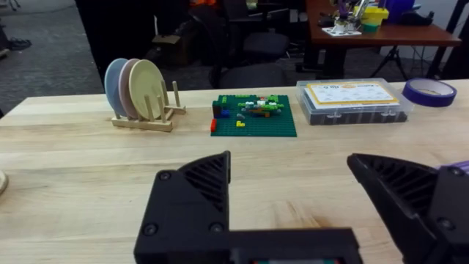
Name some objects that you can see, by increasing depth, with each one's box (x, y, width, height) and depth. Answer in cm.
1. pink plate: [119, 59, 20, 60]; 47.0 cm
2. blue plate: [104, 59, 24, 58]; 47.5 cm
3. clear plastic case: [297, 78, 117, 47]; 50.8 cm
4. yellow plate: [129, 59, 35, 60]; 50.8 cm
5. green lego baseplate: [211, 95, 86, 42]; 53.6 cm
6. purple tape roll: [402, 78, 55, 29]; 61.8 cm
7. brown desk: [305, 0, 156, 76]; 138.5 cm
8. black office chair: [189, 5, 98, 84]; 175.7 cm
9. black office chair: [221, 0, 68, 61]; 227.3 cm
10. cardboard box: [152, 27, 45, 39]; 335.7 cm

